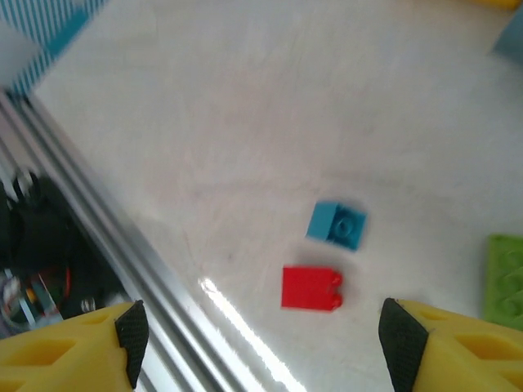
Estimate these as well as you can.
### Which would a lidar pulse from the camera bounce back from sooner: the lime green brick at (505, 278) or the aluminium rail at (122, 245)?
the lime green brick

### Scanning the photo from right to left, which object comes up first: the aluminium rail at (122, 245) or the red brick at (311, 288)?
the red brick

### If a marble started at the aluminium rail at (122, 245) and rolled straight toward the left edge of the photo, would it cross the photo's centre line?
no

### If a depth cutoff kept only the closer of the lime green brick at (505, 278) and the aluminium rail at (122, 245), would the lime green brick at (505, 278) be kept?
yes

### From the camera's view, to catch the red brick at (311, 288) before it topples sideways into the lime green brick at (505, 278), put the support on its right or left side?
right

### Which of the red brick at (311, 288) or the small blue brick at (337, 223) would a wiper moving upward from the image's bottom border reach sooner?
the red brick

